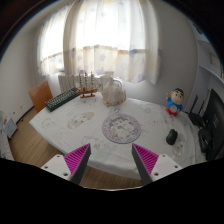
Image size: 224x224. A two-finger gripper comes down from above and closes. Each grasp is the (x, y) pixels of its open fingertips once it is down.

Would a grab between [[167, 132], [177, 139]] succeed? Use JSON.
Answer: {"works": true}

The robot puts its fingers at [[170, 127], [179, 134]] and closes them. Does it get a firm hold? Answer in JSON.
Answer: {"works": false, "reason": "misses"}

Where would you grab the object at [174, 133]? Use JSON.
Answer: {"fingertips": [[167, 134], [176, 140]]}

